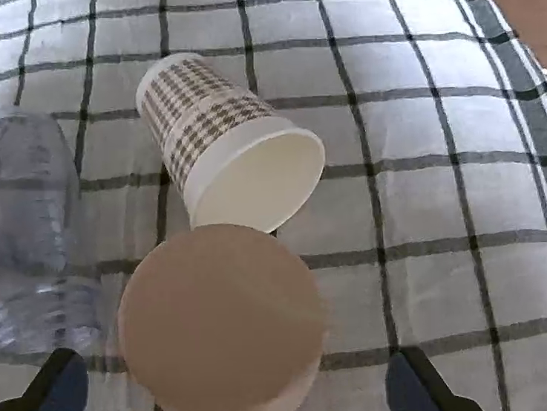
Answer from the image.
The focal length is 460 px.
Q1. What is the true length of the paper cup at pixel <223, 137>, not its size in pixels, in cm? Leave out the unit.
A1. 10.5

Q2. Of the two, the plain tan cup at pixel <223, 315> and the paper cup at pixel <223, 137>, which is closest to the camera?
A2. plain tan cup

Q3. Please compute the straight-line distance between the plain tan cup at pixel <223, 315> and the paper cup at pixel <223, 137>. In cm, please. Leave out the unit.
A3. 9.5

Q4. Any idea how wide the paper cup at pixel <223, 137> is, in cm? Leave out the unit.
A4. 6.1

